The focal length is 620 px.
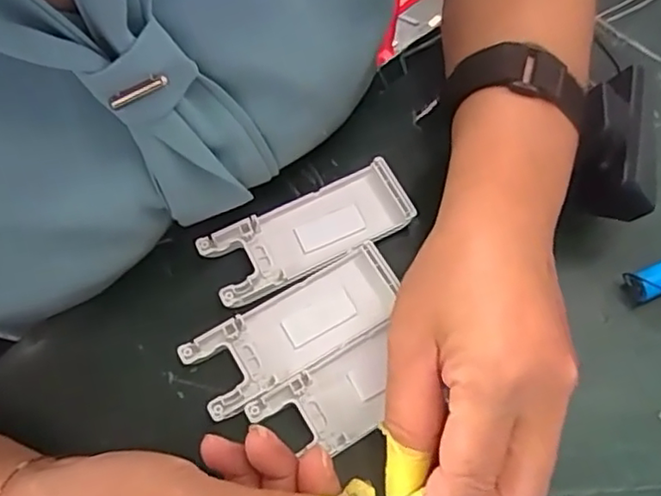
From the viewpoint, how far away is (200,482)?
0.219 meters

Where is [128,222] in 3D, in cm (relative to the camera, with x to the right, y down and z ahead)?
(-8.9, -1.1, 27.6)

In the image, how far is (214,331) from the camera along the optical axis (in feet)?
0.963

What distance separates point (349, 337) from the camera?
0.299m

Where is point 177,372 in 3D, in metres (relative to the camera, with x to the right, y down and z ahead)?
(-0.072, 0.059, 0.296)

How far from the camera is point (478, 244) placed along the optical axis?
0.234 meters

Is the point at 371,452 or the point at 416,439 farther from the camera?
the point at 371,452

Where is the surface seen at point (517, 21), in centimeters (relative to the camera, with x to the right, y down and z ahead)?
(8.7, -10.5, 28.5)

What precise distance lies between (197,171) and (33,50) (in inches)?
3.10

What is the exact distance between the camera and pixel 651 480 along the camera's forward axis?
0.891ft

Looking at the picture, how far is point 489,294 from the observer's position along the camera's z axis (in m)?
0.220

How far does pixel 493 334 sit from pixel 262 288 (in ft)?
0.437

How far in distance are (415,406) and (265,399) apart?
0.080m

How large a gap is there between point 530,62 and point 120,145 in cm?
18.0

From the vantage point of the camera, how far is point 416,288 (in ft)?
0.793

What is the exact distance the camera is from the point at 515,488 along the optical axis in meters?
0.218

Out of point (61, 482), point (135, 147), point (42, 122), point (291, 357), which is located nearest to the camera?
point (61, 482)

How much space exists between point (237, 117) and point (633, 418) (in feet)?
0.759

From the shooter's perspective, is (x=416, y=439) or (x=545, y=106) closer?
(x=416, y=439)

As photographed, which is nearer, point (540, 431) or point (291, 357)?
point (540, 431)

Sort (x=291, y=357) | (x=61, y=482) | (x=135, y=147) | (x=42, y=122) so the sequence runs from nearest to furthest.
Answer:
1. (x=61, y=482)
2. (x=42, y=122)
3. (x=135, y=147)
4. (x=291, y=357)

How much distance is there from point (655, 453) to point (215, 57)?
0.262 m

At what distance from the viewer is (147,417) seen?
28.8cm
